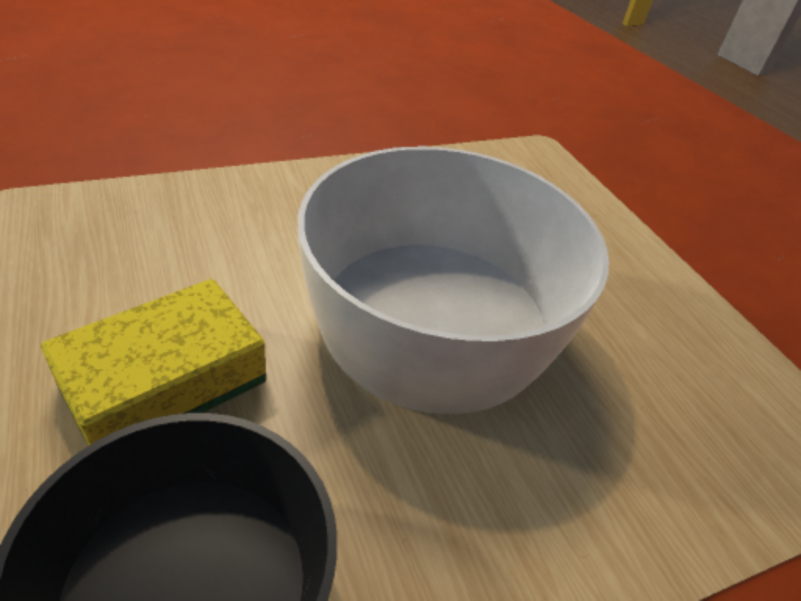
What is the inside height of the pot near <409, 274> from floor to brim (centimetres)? 6
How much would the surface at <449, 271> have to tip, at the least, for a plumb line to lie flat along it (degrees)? 90
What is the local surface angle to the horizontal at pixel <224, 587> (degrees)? 0
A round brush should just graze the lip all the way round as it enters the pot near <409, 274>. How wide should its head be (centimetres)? 15
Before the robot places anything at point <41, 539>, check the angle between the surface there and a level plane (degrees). 77
